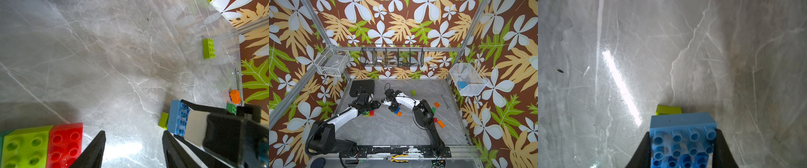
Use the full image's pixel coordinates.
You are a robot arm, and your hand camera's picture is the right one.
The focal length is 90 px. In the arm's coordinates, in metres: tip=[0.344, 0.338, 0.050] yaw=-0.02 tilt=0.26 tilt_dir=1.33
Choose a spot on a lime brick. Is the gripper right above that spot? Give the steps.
Lime brick: pixel (668, 109)
Spot straight below the gripper: (672, 137)
Gap right in the picture ≈ -0.004 m
Gap up in the picture ≈ 0.014 m
Picture right, in the arm's axes = (cos(yaw), sin(yaw)) = (cos(-0.02), sin(-0.02)) = (1.000, -0.020)
Picture up, in the arm's axes = (-sin(yaw), cos(yaw)) = (0.020, 1.000)
Move = gap right × picture right + gap up × picture up = -0.004 × (1.000, -0.020) + 0.014 × (0.020, 1.000) = (-0.004, 0.014) m
New position = tip + move = (0.344, 0.338) + (-0.004, 0.014) = (0.340, 0.352) m
Length of the move = √((-0.004)² + 0.014²) = 0.015 m
Lined up (within 0.02 m)? 0.015 < 0.02, so yes
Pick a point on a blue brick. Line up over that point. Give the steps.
Blue brick: pixel (683, 122)
Spot straight below the gripper: (672, 137)
Gap right in the picture ≈ 0.010 m
Gap up in the picture ≈ 0.018 m
Picture right, in the arm's axes = (cos(yaw), sin(yaw)) = (cos(-0.02), sin(-0.02)) = (1.000, -0.020)
Picture up, in the arm's axes = (-sin(yaw), cos(yaw)) = (0.020, 1.000)
Move = gap right × picture right + gap up × picture up = 0.010 × (1.000, -0.020) + 0.018 × (0.020, 1.000) = (0.010, 0.018) m
New position = tip + move = (0.344, 0.338) + (0.010, 0.018) = (0.354, 0.356) m
Length of the move = √(0.010² + 0.018²) = 0.021 m
Lined up to begin with (within 0.02 m)? 0.021 ≥ 0.02, so no
